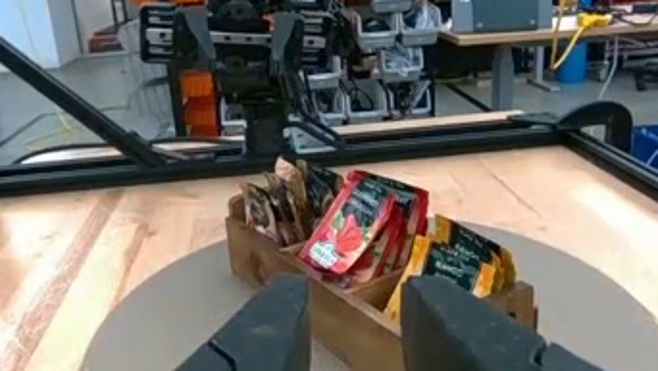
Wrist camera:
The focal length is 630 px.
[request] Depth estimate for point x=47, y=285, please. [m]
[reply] Roughly 0.507 m.
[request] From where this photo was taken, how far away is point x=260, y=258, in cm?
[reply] Around 46.9 cm.
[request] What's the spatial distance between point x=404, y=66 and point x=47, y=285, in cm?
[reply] Close to 190.4 cm.
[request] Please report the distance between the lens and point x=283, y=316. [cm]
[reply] The camera is 8.3 cm from point x=283, y=316.
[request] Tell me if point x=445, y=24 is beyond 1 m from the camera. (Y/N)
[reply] Y.
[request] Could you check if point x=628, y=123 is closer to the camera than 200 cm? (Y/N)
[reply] Y.
